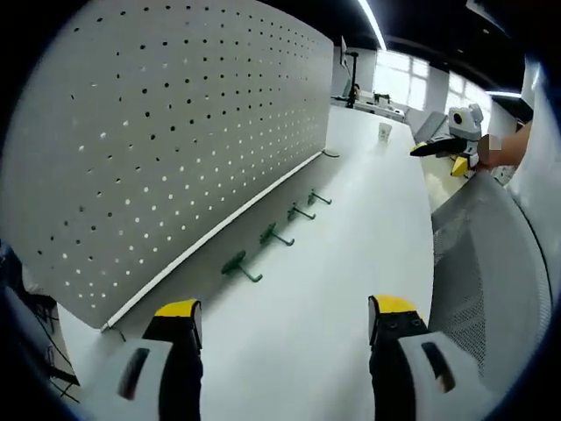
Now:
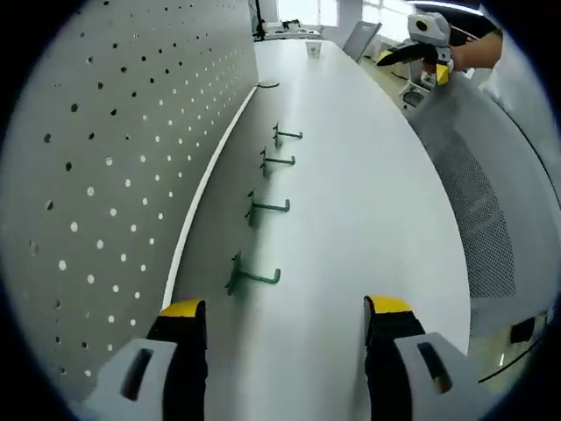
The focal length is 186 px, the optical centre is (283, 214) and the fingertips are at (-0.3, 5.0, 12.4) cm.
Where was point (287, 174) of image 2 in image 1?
[305, 224]
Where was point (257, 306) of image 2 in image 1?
[234, 289]
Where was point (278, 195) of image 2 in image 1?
[290, 234]
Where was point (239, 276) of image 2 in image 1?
[235, 267]
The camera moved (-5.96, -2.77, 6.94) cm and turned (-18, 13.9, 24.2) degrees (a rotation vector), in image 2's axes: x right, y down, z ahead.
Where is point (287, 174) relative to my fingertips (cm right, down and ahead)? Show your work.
In image 1: (305, 224)
Lens distortion: small
Without the rotation = (305, 224) rotated by (18, -13.9, -24.2) degrees = (250, 165)
Disparity in x = 250 − 287 = -37 px
Pixels from centre = 250 − 283 = -33 px
Depth = (focal length × move right − pixels from centre × move ahead) ÷ disparity = (186 × (-5.96) − (-33) × 6.94) ÷ (-37) = (-1108.56 − (-229.02)) ÷ (-37) = -879.54 ÷ (-37) = 23.8 cm
Right of the camera ≈ 0.6 cm
Down from the camera ≈ -5.3 cm
Offset = (right, down, depth) − fingertips = (0.6, -5.3, 23.8) − (-0.3, 5.0, 12.4) = (0.9, -10.3, 11.4) cm
Between the fingers? no
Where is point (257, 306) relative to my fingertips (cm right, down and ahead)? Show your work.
In image 1: (234, 289)
Lens distortion: small
Without the rotation = (234, 289) rotated by (18, -13.9, -24.2) degrees = (214, 254)
Disparity in y = 254 − 306 = -52 px
Pixels from centre = 254 − 214 = 40 px
Depth = (focal length × move down − pixels from centre × move ahead) ÷ disparity = (186 × (-2.77) − 40 × 6.94) ÷ (-52) = (-515.22 − 277.6) ÷ (-52) = -792.82 ÷ (-52) = 15.2 cm
Right of the camera ≈ -2.4 cm
Down from the camera ≈ 8.3 cm
Offset = (right, down, depth) − fingertips = (-2.4, 8.3, 15.2) − (-0.3, 5.0, 12.4) = (-2.1, 3.3, 2.8) cm
Between the fingers? no
